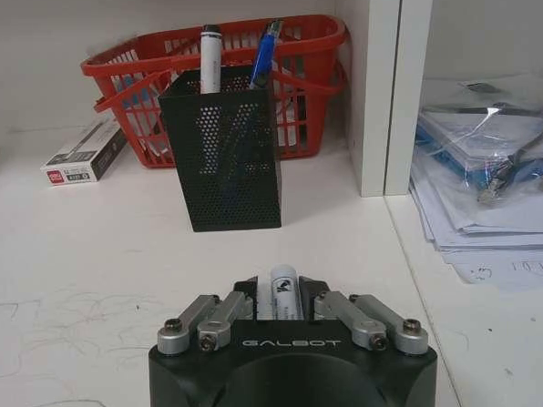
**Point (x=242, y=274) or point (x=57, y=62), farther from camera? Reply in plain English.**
Of the pair point (x=242, y=274) and point (x=57, y=62), the one farther out is point (x=57, y=62).

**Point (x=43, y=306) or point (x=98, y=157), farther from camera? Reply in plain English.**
Of the pair point (x=43, y=306) and point (x=98, y=157), the one farther out is point (x=98, y=157).

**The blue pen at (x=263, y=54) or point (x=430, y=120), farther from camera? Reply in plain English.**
Of the pair the blue pen at (x=263, y=54) and point (x=430, y=120), the one farther out is point (x=430, y=120).

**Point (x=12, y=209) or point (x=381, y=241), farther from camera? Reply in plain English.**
Of the pair point (x=12, y=209) and point (x=381, y=241), the one farther out is point (x=12, y=209).

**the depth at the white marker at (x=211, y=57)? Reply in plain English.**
Relative to the camera, the white marker at (x=211, y=57) sits at a depth of 25.8 centimeters.

